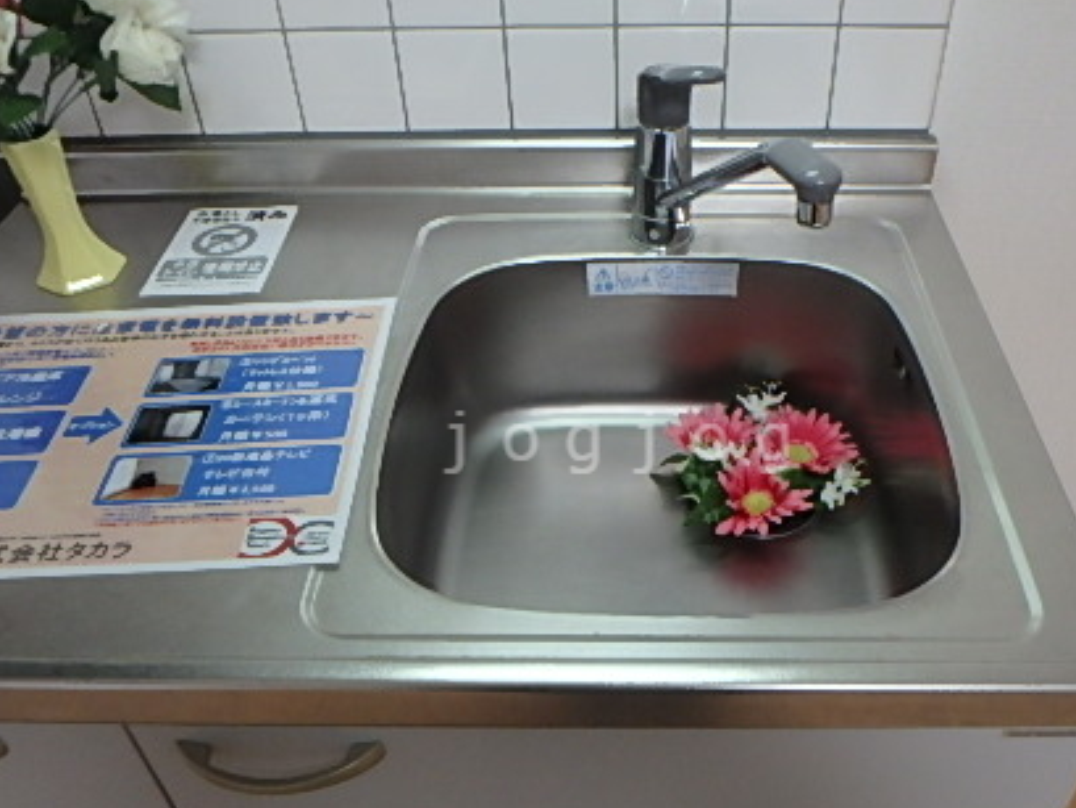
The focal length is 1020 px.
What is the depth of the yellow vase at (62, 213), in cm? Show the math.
Endpoints: (44, 135), (86, 292)
True size: about 13.7 cm
Size in pixels = sqrt((86 - 44)^2 + (292 - 135)^2) = 163 px
Depth = focal length * true size / size in pixels = 1020 * 13.7 / 163 = 85.7 cm
